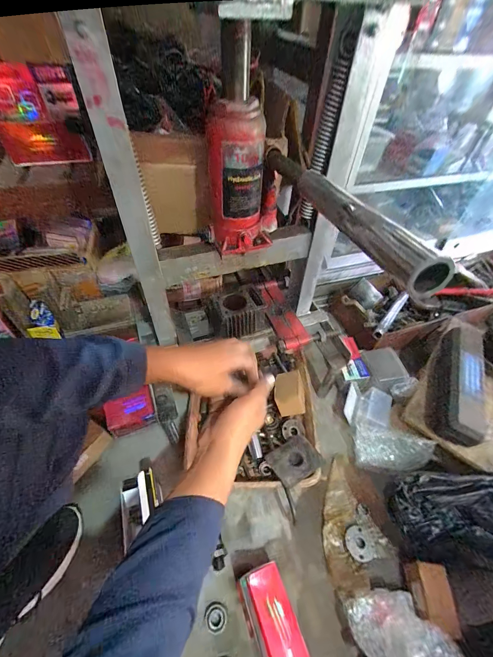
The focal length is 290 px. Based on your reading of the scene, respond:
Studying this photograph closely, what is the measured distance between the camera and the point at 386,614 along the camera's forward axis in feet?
1.44

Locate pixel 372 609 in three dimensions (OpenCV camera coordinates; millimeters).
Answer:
(195, 436, 453)

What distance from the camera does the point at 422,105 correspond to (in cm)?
99.2

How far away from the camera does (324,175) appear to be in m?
0.44

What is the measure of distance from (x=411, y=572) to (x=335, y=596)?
13.9 centimetres

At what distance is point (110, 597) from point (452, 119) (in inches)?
71.11

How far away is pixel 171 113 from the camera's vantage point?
0.36m

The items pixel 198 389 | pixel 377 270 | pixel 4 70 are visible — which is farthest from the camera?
pixel 377 270

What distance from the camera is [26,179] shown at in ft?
1.82

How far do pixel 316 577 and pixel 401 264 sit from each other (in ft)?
2.68

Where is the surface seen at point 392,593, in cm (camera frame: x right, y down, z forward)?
(23.6, 42.8, 47.2)

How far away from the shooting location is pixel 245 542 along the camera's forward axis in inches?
21.58

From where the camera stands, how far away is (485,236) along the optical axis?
926 mm

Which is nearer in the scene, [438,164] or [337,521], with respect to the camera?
[337,521]

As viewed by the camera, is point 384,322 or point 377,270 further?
point 377,270

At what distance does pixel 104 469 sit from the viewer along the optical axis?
2.111 ft

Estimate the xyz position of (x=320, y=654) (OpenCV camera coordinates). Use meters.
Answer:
(0.116, 0.513, 0.460)

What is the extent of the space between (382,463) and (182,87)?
2.314ft

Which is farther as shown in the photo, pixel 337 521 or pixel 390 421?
pixel 390 421

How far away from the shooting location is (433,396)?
62.0 cm

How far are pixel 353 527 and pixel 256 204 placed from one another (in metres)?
0.61

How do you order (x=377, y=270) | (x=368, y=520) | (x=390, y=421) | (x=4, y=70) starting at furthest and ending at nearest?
(x=377, y=270) → (x=390, y=421) → (x=368, y=520) → (x=4, y=70)

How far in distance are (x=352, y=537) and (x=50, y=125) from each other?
3.011 ft
